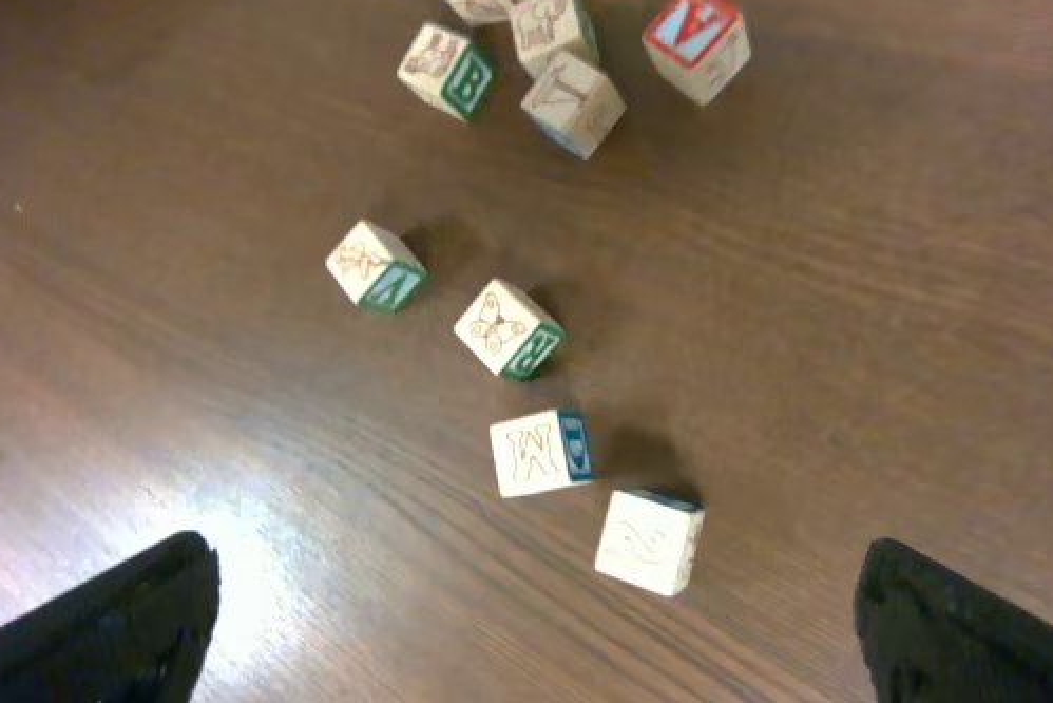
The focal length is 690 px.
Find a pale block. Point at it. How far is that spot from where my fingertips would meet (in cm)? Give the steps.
Where the fingertips would meet: pixel (532, 572), depth ≈ 9.5 cm
Pale block: pixel (651, 533), depth ≈ 24.9 cm
Ahead = object depth − fingertip depth = 24.9 − 9.5 = 15.4 cm
Right of the fingertips ≈ 4.3 cm
Down from the fingertips ≈ 4.2 cm
Straight-line distance = √(ahead² + right² + down²) = √(15.4² + 4.3² + 4.2²) = 16.5 cm
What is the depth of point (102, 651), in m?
0.07
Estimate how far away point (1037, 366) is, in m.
0.24
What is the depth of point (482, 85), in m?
0.35
